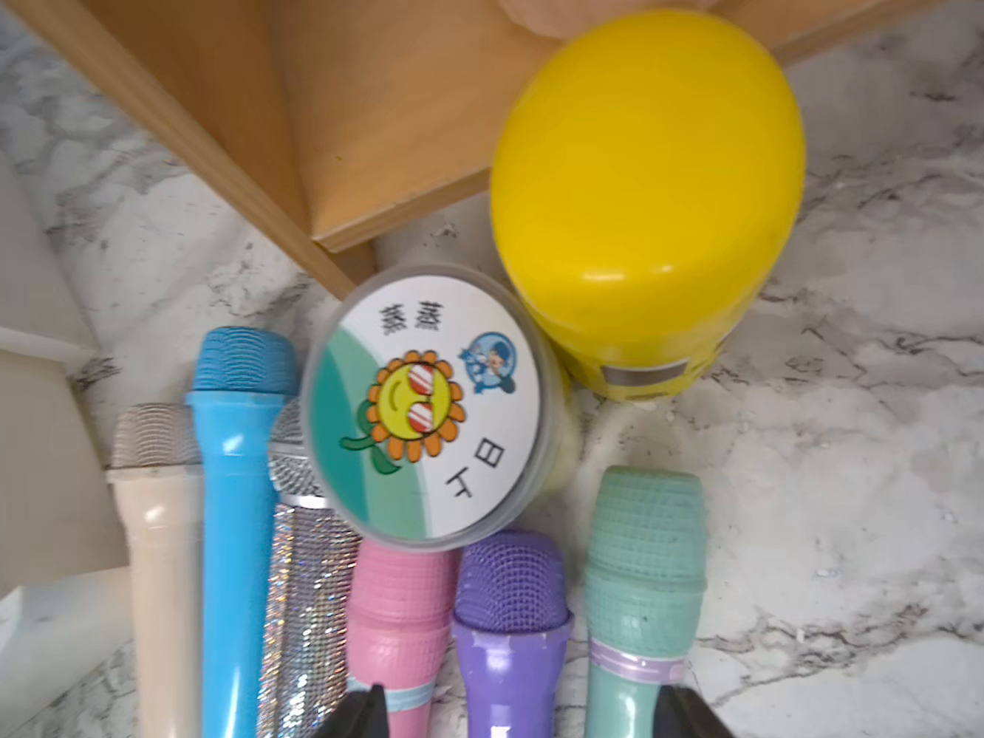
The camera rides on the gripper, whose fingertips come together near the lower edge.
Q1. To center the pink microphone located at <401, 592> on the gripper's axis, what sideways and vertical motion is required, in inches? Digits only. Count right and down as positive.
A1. [-1.7, +2.0]

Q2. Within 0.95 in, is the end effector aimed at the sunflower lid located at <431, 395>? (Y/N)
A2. N

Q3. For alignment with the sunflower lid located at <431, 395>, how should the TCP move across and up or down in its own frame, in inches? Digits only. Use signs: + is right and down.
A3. [-0.9, -1.2]

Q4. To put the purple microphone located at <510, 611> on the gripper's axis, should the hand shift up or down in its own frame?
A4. down

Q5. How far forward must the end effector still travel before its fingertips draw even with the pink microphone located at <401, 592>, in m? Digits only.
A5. 0.088

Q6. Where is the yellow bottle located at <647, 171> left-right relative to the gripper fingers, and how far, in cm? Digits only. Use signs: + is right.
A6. +3.0

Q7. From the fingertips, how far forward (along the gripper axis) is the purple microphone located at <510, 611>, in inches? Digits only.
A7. 3.0

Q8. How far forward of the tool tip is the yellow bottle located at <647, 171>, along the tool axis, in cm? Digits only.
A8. 5.8

